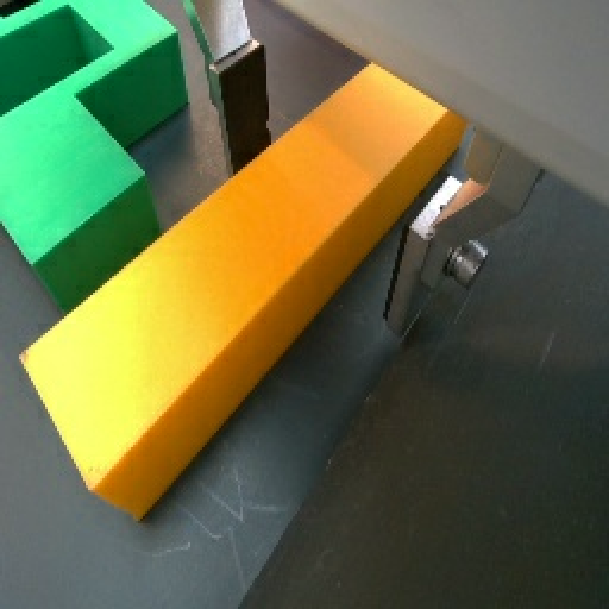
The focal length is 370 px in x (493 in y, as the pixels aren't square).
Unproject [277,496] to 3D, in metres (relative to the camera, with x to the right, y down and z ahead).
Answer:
(-0.007, 0.048, 0.122)

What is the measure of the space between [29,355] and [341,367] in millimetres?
99

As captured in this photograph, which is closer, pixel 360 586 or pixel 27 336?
pixel 360 586

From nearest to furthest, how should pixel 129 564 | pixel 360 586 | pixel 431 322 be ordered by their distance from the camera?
pixel 360 586
pixel 129 564
pixel 431 322

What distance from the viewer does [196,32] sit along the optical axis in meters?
0.137

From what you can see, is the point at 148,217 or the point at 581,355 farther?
the point at 148,217

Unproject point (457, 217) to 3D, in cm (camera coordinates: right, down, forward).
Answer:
(4.2, -1.7, 9.6)

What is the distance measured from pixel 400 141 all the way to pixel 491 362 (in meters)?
0.072

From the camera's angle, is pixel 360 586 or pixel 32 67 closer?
pixel 360 586

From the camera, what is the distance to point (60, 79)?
0.638 ft

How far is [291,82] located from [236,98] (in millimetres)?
82

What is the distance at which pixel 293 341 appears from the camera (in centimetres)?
14.4

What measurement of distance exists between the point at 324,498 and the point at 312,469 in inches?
0.72

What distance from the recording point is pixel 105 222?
0.134 metres

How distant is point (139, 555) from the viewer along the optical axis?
11.3 centimetres

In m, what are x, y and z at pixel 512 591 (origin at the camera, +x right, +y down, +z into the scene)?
(0.039, 0.039, 0.066)

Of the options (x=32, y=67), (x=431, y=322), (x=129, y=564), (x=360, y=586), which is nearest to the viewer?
(x=360, y=586)

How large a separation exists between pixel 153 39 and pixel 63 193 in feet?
0.256

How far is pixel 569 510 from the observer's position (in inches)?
2.71

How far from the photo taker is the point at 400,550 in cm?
8.4

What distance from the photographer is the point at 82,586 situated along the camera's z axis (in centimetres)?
10.9

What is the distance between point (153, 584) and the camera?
0.111 m

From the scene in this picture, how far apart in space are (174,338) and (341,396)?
0.064 meters
